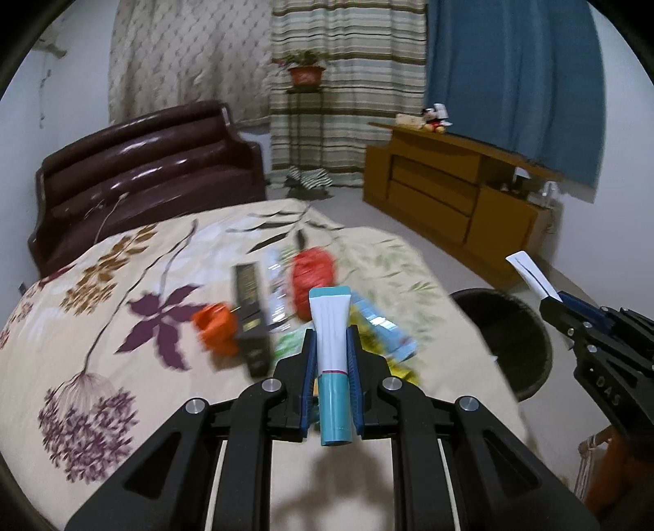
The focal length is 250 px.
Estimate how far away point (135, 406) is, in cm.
14.4
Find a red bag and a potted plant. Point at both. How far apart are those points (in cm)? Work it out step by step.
Red bag: at (314, 264), depth: about 24.2 cm
Potted plant: at (305, 70), depth: about 137.7 cm
Difference across the image: about 149.0 cm
Depth difference = 137.7 - 24.2 = 113.5 cm
Distance = sqrt(difference across the image^2 + depth difference^2) = sqrt(149.0^2 + 113.5^2) = 187.3 cm
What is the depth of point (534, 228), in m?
0.89
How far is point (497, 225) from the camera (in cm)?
104.3
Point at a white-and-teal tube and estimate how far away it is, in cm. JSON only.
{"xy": [330, 303], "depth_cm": 13.5}
